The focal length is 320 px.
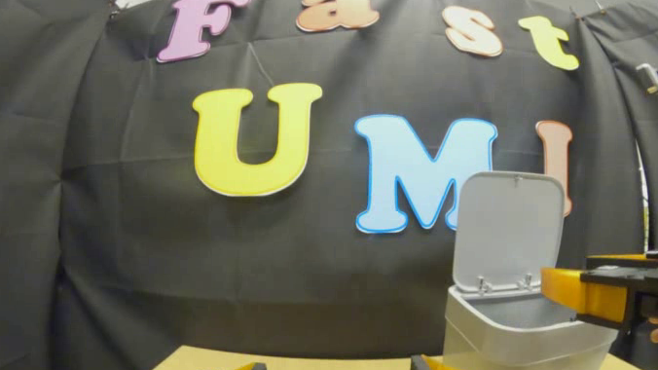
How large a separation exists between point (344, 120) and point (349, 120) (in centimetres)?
1.5

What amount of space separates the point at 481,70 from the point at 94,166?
47.63 inches

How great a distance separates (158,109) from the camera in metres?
0.789

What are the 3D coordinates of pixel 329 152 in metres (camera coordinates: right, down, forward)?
(0.001, -0.093, 0.772)

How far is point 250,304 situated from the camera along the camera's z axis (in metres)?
0.718

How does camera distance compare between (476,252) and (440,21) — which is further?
(440,21)

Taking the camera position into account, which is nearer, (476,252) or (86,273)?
(476,252)

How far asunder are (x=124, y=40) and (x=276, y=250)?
101.5 cm

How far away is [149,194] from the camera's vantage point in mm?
749

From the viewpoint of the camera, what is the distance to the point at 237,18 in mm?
848

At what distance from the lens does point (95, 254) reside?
0.719 metres

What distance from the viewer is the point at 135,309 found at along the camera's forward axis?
2.312 feet

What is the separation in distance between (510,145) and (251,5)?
94.6 centimetres

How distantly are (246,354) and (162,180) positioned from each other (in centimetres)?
58.4

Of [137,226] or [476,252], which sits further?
[137,226]

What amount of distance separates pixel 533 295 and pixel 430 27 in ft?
2.871

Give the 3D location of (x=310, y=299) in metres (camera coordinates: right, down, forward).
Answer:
(-0.048, 0.320, 0.723)

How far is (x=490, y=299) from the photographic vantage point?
1.436ft

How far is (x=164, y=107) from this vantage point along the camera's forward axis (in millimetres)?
791

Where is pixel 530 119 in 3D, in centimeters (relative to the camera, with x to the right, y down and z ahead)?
(61.2, -25.5, 80.3)

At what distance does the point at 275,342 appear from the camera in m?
0.707
